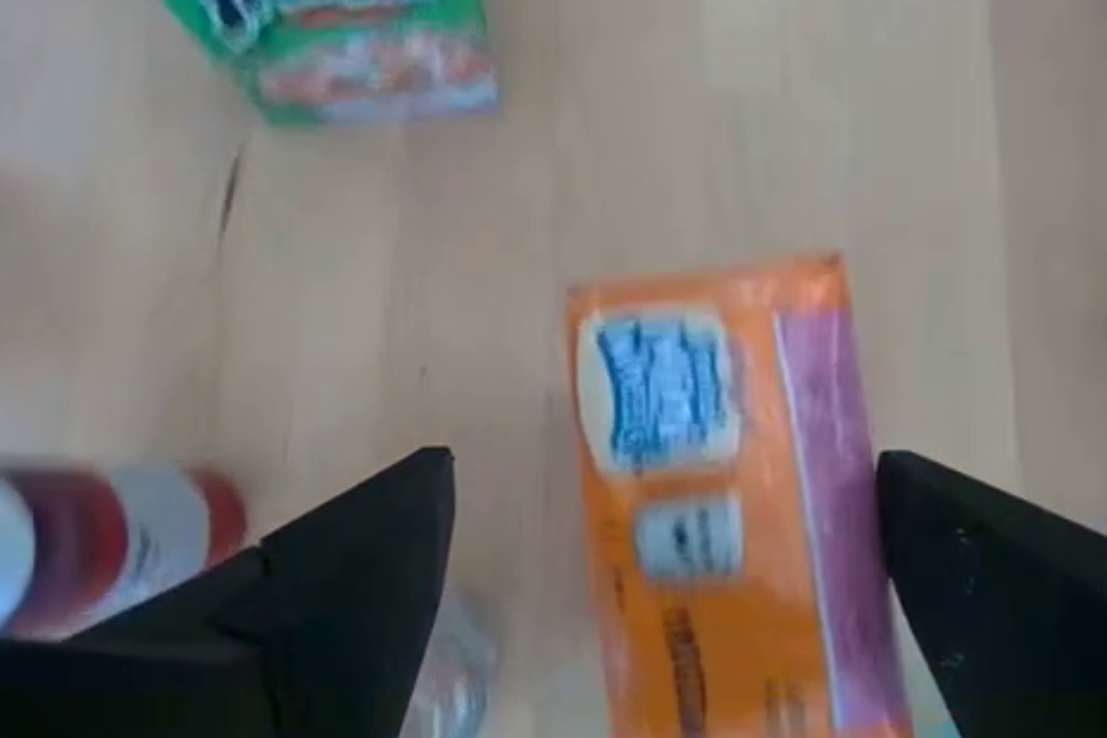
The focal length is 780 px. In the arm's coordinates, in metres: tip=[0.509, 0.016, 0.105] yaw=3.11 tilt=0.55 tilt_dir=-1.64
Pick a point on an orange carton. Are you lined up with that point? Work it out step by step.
Orange carton: at (724, 432)
Going straight down, the gripper lands at: (675, 483)
Error right in the image ≈ 0.006 m
Error up in the image ≈ 0.007 m
Image right, in the arm's axes = (cos(yaw), sin(yaw)) = (cos(3.11), sin(3.11)) = (-1.000, 0.032)
Image up, in the arm's axes = (-sin(yaw), cos(yaw)) = (-0.032, -1.000)
Move = error right × image right + error up × image up = 0.006 × (-1.000, 0.032) + 0.007 × (-0.032, -1.000) = (-0.006, -0.007) m
New position = tip + move = (0.509, 0.016) + (-0.006, -0.007) = (0.503, 0.009) m
Length of the move = √((-0.006)² + (-0.007)²) = 0.009 m
Lined up (within 0.02 m)? 0.009 < 0.02, so yes
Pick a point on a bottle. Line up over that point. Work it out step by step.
Bottle: at (51, 539)
Going straight down, the gripper lands at: (675, 483)
Error right in the image ≈ -0.111 m
Error up in the image ≈ -0.010 m
Image right, in the arm's axes = (cos(yaw), sin(yaw)) = (cos(3.11), sin(3.11)) = (-1.000, 0.032)
Image up, in the arm's axes = (-sin(yaw), cos(yaw)) = (-0.032, -1.000)
Move = error right × image right + error up × image up = -0.111 × (-1.000, 0.032) + (-0.010) × (-0.032, -1.000) = (0.111, 0.006) m
New position = tip + move = (0.509, 0.016) + (0.111, 0.006) = (0.620, 0.022) m
Length of the move = √(0.111² + 0.006²) = 0.111 m
Lined up to begin with (within 0.02 m)? 0.111 ≥ 0.02, so no
